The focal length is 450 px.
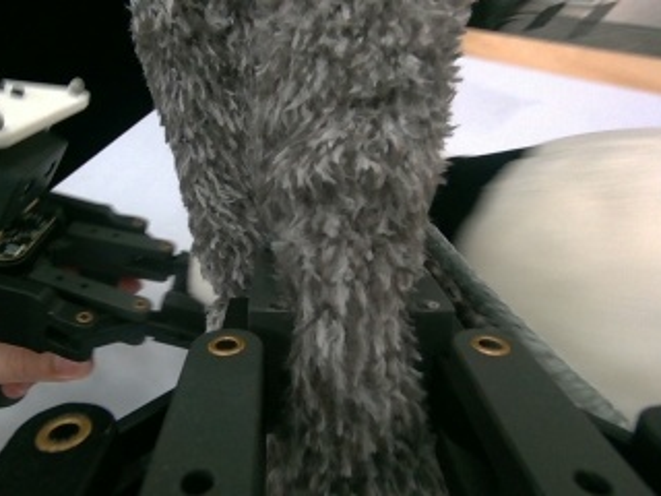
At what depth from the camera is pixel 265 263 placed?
3.61 inches

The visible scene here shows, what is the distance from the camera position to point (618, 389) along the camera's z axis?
21.7cm

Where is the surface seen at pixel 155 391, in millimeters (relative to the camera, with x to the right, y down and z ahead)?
(-109, 90, 272)

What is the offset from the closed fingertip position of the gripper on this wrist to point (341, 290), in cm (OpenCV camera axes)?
(0.2, 0.0, -3.9)

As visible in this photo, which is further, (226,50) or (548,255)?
(548,255)

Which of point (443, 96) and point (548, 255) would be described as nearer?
point (443, 96)

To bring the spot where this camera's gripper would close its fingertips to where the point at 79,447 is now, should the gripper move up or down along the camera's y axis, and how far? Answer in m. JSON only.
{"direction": "down", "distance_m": 0.018}

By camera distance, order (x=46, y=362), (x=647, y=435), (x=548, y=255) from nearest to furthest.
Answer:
(x=647, y=435)
(x=46, y=362)
(x=548, y=255)

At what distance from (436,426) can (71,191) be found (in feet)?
1.432

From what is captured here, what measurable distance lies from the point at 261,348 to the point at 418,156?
40mm

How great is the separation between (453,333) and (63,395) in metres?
0.300

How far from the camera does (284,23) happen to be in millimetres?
77

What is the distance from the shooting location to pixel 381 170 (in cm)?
7.2

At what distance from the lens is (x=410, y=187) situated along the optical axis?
75 millimetres

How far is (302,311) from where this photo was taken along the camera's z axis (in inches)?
2.98

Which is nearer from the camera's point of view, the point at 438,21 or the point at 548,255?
the point at 438,21

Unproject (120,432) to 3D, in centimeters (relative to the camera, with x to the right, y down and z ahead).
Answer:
(-2.9, 2.5, 5.9)

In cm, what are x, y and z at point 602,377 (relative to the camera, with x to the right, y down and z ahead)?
(12.7, 6.1, 22.1)

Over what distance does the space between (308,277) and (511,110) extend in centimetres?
32.3

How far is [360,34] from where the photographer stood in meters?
0.073

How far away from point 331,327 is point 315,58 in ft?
0.146

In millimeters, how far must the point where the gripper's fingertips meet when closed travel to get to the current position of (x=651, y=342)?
196

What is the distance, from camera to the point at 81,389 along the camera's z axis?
0.285 metres

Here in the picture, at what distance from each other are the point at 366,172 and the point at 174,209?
1.069ft

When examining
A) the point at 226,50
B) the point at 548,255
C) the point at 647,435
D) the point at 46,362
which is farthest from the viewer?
the point at 548,255

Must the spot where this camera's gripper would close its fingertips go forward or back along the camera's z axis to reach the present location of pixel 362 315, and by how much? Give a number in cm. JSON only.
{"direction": "back", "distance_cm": 3.9}

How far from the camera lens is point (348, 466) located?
0.245 ft
